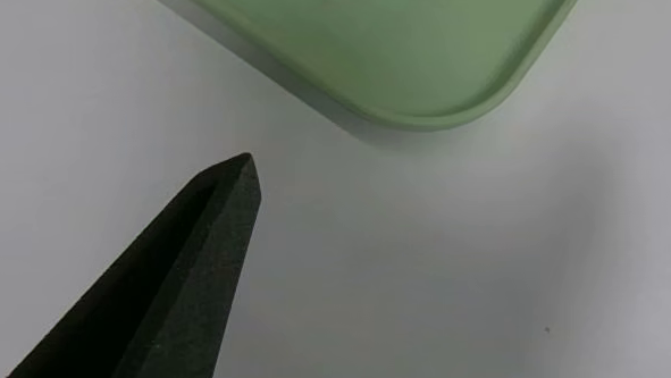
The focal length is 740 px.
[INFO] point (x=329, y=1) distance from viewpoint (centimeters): 22.5
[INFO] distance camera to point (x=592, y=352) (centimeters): 20.1
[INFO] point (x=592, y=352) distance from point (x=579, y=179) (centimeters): 5.2
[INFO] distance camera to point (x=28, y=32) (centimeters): 22.5
